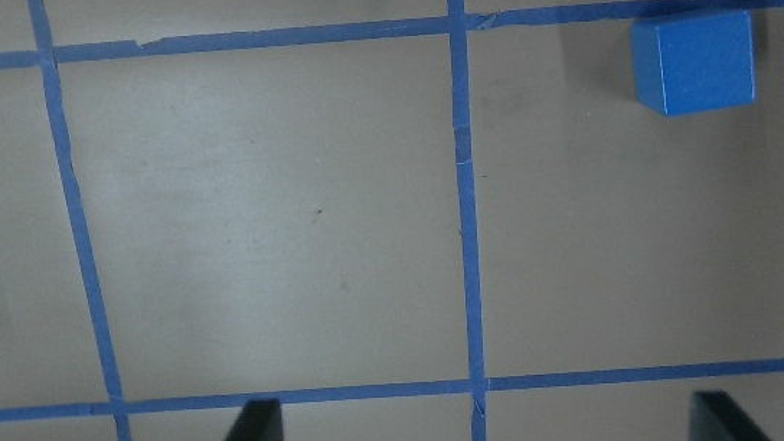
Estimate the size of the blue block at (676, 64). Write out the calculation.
Real span: about 6.3 cm
Opposite edges: (634, 69), (753, 55)
Span in the image = sqrt((753 - 634)^2 + (69 - 55)^2) = 120 px
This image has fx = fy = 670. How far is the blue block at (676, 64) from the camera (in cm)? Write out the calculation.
Distance from the camera = focal length * real span / span in the image = 670 * 6.3 / 120 = 35.2 cm
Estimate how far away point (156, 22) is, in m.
0.391
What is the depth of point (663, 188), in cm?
41.5
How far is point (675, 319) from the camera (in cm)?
43.6
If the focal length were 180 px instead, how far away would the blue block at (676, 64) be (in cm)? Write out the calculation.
Distance from the camera = focal length * real span / span in the image = 180 * 6.3 / 120 = 9.4 cm
